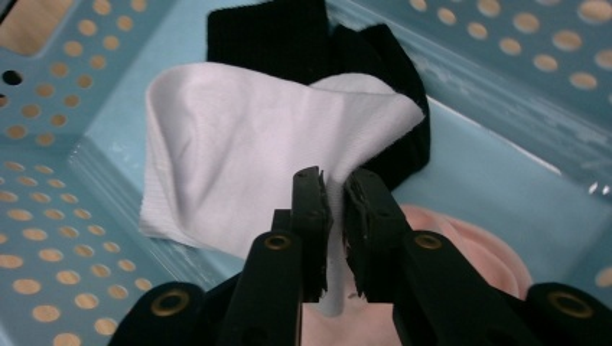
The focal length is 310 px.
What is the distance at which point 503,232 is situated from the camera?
5.52 inches

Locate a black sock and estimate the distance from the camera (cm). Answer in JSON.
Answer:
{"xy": [289, 36], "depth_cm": 16.4}

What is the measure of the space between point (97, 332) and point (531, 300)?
14.8cm

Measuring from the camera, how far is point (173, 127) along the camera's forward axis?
0.443 feet

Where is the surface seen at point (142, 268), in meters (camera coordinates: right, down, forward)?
(-0.090, 0.053, 0.173)

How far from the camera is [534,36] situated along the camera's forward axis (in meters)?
0.118

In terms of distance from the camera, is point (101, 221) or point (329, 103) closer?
point (329, 103)

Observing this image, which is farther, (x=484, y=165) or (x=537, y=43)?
(x=484, y=165)

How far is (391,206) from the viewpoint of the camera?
0.261ft

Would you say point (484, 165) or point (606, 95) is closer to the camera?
point (606, 95)

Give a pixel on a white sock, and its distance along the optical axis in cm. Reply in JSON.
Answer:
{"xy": [238, 152], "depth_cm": 13.7}

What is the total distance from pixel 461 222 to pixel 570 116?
0.067 meters

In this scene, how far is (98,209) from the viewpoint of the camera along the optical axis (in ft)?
0.637

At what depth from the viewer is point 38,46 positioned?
250 millimetres

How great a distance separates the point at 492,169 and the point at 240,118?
0.385ft

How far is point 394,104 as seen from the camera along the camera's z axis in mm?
105

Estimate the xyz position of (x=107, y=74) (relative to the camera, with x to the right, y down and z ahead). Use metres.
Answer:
(-0.130, -0.065, 0.205)

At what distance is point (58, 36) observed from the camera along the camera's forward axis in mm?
174

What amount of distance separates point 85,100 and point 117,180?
5.7cm
